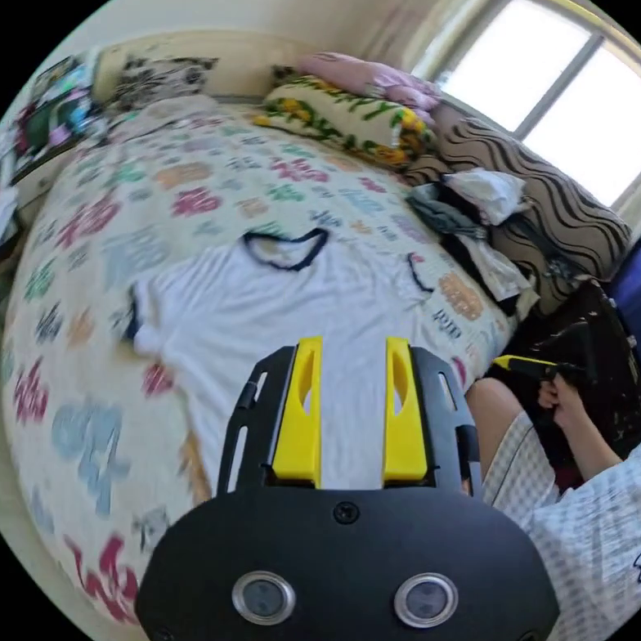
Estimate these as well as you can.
depth to the surface at (532, 309) (centimeters) = 65.9
camera range to the surface at (207, 214) (centimeters) = 43.2
the surface at (484, 165) or the surface at (205, 180) nearer camera = surface at (205, 180)
lens-to-surface at (520, 465) distance (centimeters) = 23.8
